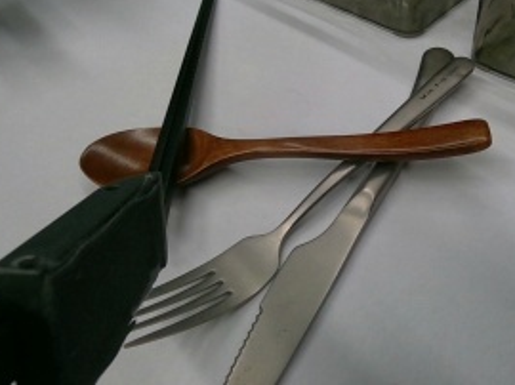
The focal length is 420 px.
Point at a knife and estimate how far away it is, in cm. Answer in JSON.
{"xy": [296, 294], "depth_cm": 15.0}
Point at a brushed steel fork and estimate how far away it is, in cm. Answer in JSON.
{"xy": [214, 288], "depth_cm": 15.5}
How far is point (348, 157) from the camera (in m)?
0.17
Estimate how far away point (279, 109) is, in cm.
21.9
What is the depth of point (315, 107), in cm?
21.6
